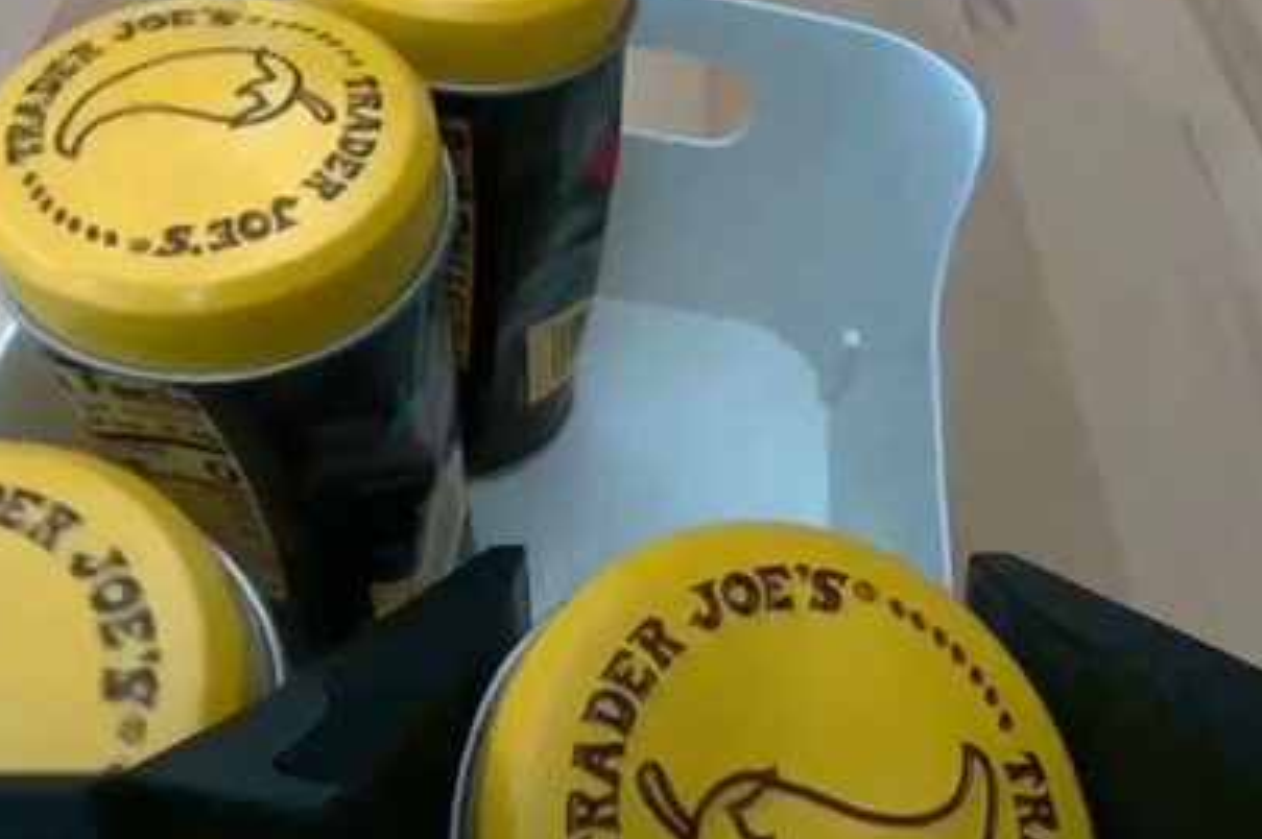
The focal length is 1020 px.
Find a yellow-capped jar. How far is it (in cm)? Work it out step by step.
Position in the image: (771, 799)
Endpoints: (474, 749), (1063, 749)
Size in pixels = 1063 - 474 = 589 px
Actual size ≈ 4.5 cm
Depth = focal length × actual size / size in pixels = 1020 × 4.5 / 589 = 7.8 cm
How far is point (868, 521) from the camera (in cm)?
19.5
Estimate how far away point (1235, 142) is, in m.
0.334
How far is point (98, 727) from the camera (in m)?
0.071
